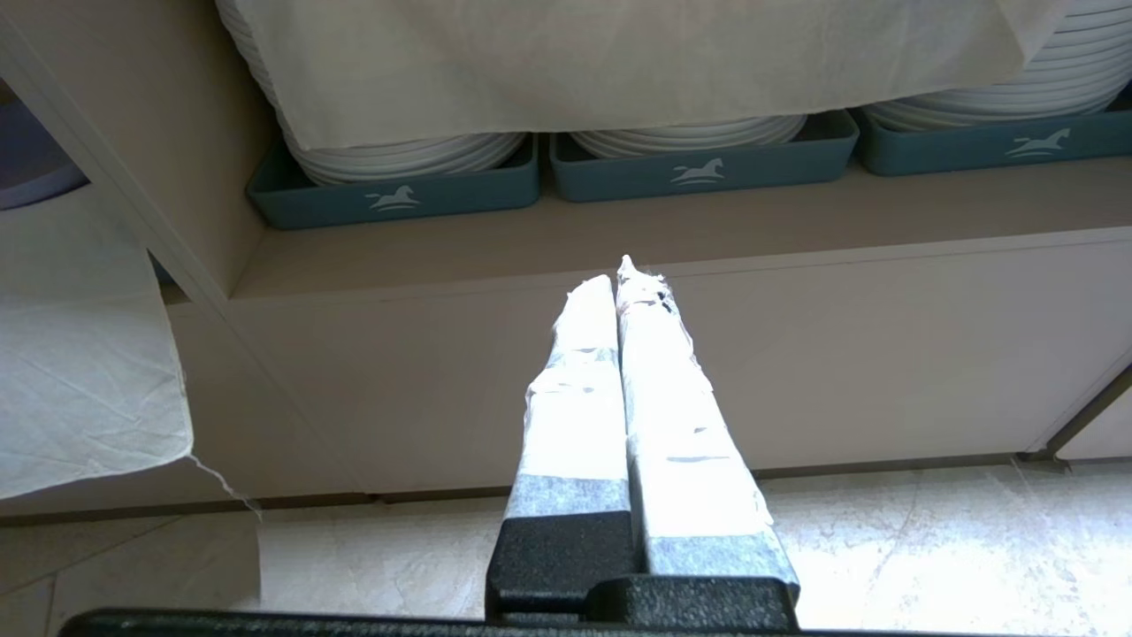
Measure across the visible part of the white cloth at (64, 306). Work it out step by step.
Actual size ≈ 22.1 cm
Endpoints: (43, 202), (99, 476)
Apparent size = √((99 − 43)² + (476 − 202)²) = 280 px
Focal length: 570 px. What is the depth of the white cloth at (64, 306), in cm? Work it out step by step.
Depth = focal length × actual size ÷ apparent size = 570 × 22.1 ÷ 280 = 45.0 cm
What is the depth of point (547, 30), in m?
0.35
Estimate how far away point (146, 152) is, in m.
0.39
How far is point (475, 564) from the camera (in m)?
0.69
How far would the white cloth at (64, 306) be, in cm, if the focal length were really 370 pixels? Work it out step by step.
Depth = focal length × actual size ÷ apparent size = 370 × 22.1 ÷ 280 = 29.2 cm
